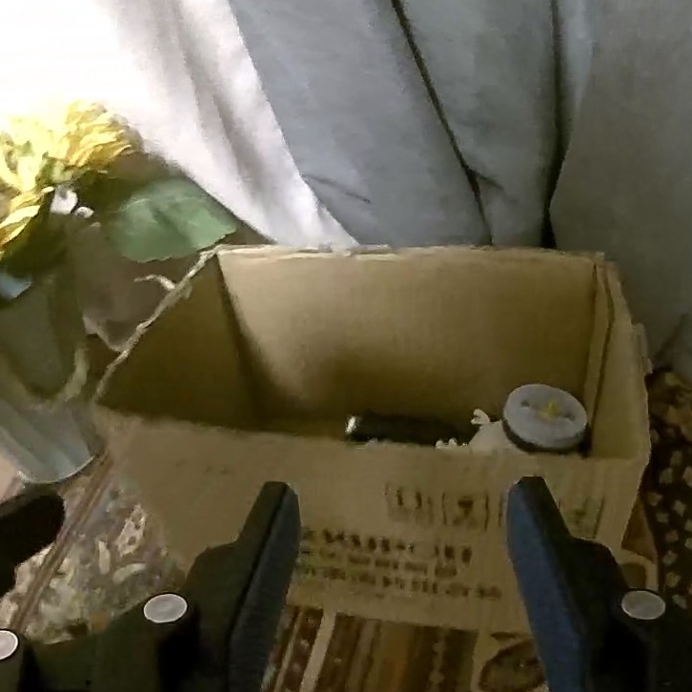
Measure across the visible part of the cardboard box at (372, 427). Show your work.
Real size ≈ 19.7 cm
Endpoints: (368, 615), (376, 249)
Apparent size = √((376 - 368)² + (615 - 249)²) = 366 px
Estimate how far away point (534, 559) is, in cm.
9.1
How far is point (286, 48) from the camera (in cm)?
30.4
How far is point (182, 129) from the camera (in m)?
0.359
